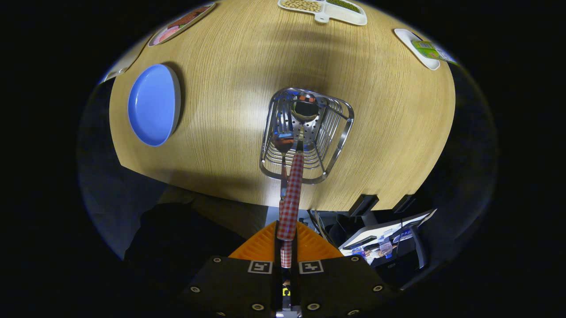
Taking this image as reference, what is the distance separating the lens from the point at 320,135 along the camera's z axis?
0.713ft

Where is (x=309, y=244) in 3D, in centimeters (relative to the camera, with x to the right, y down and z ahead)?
(1.7, 6.7, 9.0)

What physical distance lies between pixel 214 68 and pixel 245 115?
0.366ft

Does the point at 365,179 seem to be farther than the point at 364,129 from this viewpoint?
Yes

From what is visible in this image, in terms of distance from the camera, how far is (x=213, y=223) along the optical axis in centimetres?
28.7

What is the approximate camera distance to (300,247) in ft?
0.285

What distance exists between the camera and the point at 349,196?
1.025 ft

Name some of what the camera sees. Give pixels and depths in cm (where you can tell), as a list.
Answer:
- blue plate (152, 106)
- spoon (304, 107): 18.5 cm
- wire cutlery holder (338, 145)
- divided white tray (353, 17)
- fork (283, 143)
- white dish (408, 40)

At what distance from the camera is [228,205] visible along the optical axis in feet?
1.128

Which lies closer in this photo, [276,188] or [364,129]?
[364,129]

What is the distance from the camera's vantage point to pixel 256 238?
0.333ft

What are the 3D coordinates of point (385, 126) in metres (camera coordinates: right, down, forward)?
(0.173, -0.076, 0.202)

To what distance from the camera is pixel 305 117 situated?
19.6 centimetres

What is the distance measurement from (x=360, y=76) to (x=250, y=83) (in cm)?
16.6

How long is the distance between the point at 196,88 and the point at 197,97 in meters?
0.020

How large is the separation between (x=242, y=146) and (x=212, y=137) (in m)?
0.062

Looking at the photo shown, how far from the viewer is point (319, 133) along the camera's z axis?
215 mm

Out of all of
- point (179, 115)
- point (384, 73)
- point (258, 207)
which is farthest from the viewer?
point (258, 207)
